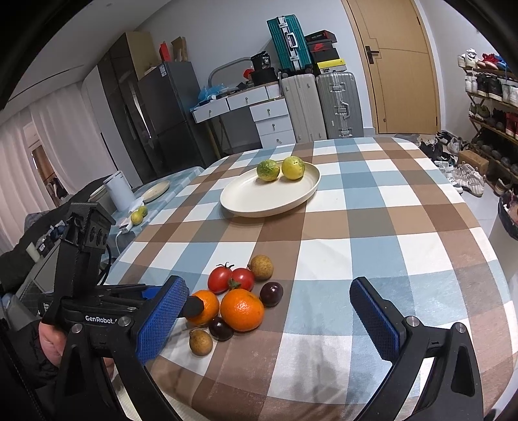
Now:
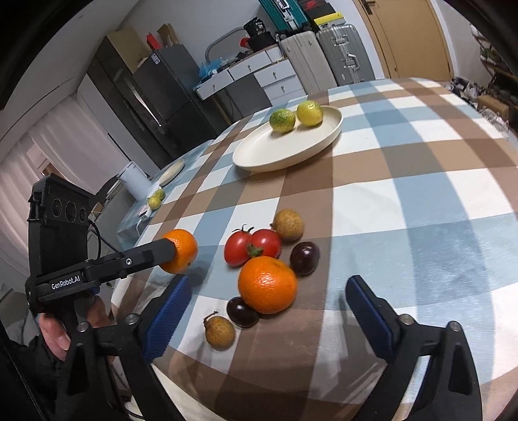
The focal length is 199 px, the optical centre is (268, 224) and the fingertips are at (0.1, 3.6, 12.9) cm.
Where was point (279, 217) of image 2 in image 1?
[255, 261]
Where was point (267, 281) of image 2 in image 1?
[243, 307]
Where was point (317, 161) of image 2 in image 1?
[292, 214]
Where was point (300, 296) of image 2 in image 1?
[265, 321]
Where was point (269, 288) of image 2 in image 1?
[244, 312]
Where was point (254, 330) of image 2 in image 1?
[228, 343]
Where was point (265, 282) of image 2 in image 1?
[242, 307]
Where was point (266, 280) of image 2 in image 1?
[243, 306]
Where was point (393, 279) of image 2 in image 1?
[336, 315]
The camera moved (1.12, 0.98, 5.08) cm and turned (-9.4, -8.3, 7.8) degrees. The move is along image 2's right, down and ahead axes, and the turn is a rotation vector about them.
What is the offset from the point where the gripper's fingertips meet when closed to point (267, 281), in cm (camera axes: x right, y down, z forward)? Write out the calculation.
Same point in image 1: (243, 307)
Lens distortion: small
Without the rotation = (243, 307) rotated by (9.4, 8.3, -7.8) degrees = (281, 271)
Shift in x = 281 − 267 = 14 px
Pixels from centre = 281 − 268 = 13 px
Depth = (focal length × move right − pixels from centre × move ahead) ÷ shift = (199 × 1.12 − 13 × 5.08) ÷ 14 = (222.88 − 66.04) ÷ 14 = 156.84 ÷ 14 = 11.2 cm
Right of the camera = (x − centre x) × depth ÷ focal length = (267 − 268) × 11.2 ÷ 199 = -0.1 cm
Down from the camera = (y − centre y) × depth ÷ focal length = (281 − 224) × 11.2 ÷ 199 = 3.2 cm
From the fingertips = (right, down, depth) − fingertips = (-0.1, 3.2, 11.2) − (0.1, 3.6, 12.9) = (-0.2, -0.4, -1.7) cm
Between the fingers? yes
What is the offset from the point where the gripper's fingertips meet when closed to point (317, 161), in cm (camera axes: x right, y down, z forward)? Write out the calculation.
Same point in image 1: (292, 214)
Lens distortion: too large to triangulate
Depth ≈ 24.1 cm
Right of the camera ≈ 6.4 cm
Down from the camera ≈ -8.1 cm
From the fingertips = (right, down, depth) − fingertips = (6.4, -8.1, 24.1) − (0.1, 3.6, 12.9) = (6.3, -11.7, 11.2) cm
Between the fingers? no
